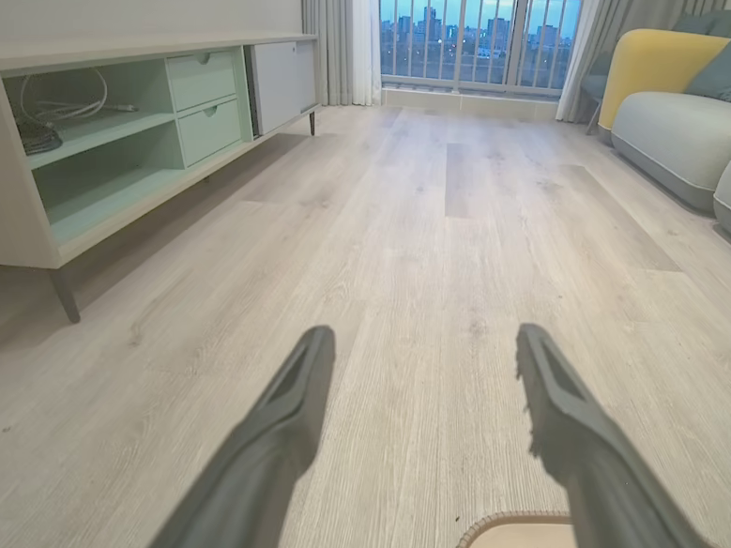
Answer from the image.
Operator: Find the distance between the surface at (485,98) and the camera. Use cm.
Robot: The depth is 372.9 cm.
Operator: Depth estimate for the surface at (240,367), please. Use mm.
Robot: Close to 936 mm.
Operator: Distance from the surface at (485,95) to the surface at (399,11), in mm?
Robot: Straight line: 988 mm.
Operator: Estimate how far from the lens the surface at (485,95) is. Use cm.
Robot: Approximately 398.0 cm.
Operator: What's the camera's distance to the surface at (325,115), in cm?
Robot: Approximately 333.1 cm.
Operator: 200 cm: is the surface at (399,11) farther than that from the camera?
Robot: yes
